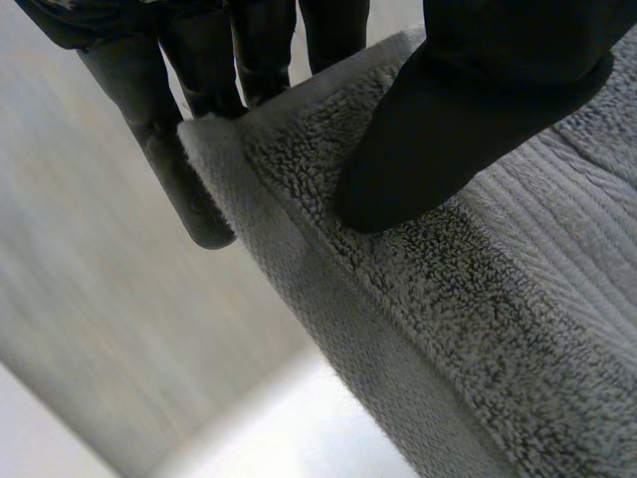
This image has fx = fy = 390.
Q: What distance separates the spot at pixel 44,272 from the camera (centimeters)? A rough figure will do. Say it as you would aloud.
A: Forty-nine centimetres.
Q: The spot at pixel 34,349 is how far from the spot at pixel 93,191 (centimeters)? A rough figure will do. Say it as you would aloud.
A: Twenty-one centimetres.
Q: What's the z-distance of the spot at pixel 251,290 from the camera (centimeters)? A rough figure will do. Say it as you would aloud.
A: Fifty-five centimetres.
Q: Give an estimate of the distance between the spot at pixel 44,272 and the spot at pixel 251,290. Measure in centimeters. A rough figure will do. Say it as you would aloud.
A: Twenty-six centimetres.
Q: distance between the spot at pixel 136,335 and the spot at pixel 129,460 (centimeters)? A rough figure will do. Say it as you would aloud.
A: Seventeen centimetres.
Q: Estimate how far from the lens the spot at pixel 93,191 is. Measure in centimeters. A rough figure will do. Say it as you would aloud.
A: Forty-nine centimetres.
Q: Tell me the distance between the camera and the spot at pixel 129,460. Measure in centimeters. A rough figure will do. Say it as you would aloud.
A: Fifty-three centimetres.
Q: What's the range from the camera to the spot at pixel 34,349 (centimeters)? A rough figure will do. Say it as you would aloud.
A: Forty-nine centimetres.
